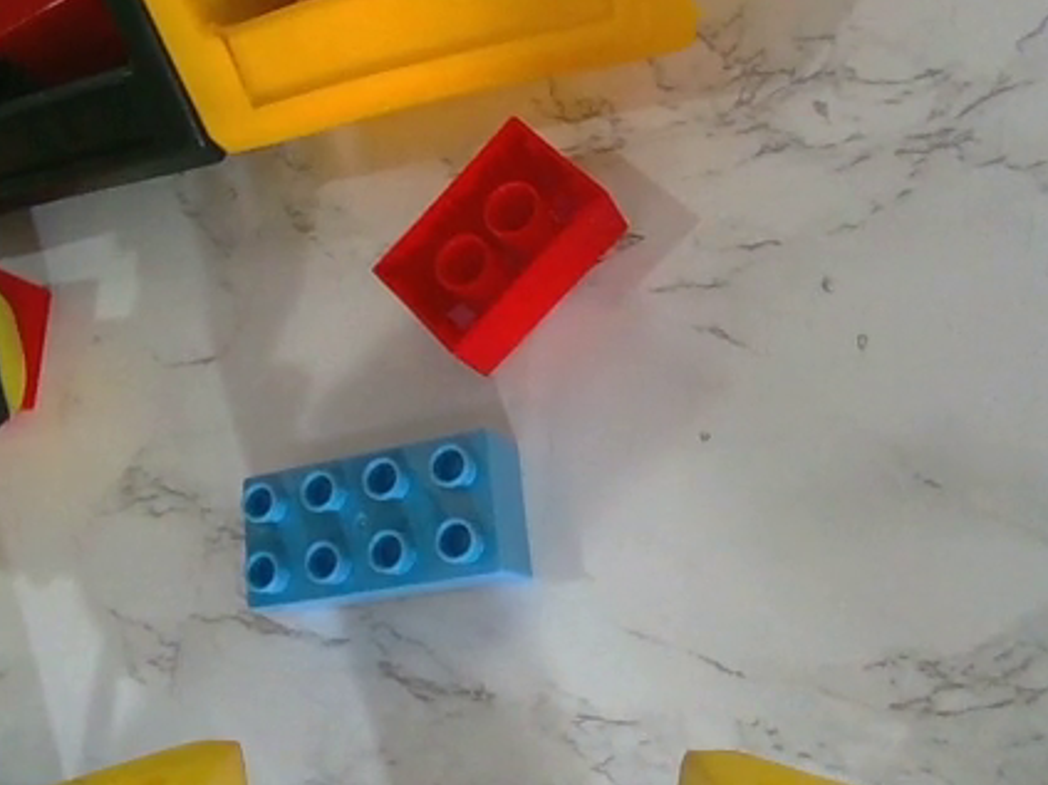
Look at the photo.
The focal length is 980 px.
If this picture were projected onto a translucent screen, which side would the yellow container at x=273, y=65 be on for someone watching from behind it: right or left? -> right
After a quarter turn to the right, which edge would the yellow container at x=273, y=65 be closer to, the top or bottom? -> top
